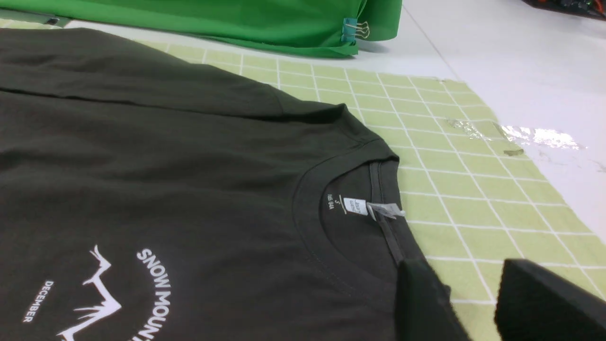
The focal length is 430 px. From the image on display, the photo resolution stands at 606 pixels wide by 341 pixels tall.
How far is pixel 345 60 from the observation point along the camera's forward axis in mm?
668

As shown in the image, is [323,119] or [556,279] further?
[323,119]

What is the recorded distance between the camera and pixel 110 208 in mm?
318

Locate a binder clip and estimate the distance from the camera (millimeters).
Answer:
(355,29), 650 millimeters

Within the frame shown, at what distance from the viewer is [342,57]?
2.212 feet

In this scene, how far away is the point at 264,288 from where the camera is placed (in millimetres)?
282

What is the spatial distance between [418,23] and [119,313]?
865mm

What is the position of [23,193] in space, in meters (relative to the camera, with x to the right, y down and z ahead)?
(-0.209, 0.011, 0.313)

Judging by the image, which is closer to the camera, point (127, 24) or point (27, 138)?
point (27, 138)

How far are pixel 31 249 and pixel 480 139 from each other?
47.3 cm

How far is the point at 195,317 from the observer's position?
260mm

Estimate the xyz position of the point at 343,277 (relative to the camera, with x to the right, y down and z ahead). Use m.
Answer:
(0.022, 0.068, 0.297)

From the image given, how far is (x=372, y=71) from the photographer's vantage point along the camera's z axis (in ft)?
2.15

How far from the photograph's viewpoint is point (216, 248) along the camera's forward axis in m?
0.30

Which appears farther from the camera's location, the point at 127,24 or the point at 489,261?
the point at 127,24

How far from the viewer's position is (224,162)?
37.9 centimetres

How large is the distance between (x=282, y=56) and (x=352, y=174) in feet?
0.99

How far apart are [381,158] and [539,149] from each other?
10.13 inches
